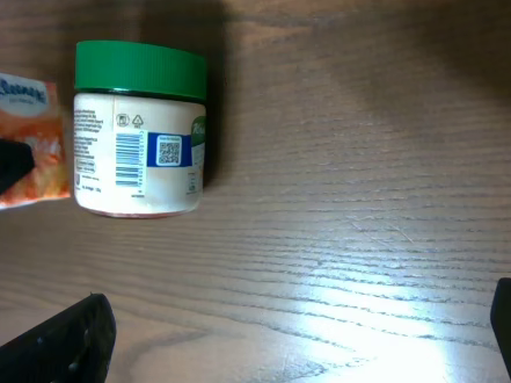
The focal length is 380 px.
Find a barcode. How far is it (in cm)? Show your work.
Position in the image: (130, 142)
Edges: (130, 134), (130, 187)
Apparent size = 187 − 134 = 53 px
Actual size ≈ 2.5 cm
Depth = focal length × actual size / apparent size = 380 × 2.5 / 53 = 17.9 cm
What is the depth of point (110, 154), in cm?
17.5
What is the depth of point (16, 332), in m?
0.325
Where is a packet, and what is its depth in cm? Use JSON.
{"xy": [1, 106], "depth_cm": 20.4}
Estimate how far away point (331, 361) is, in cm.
22.0
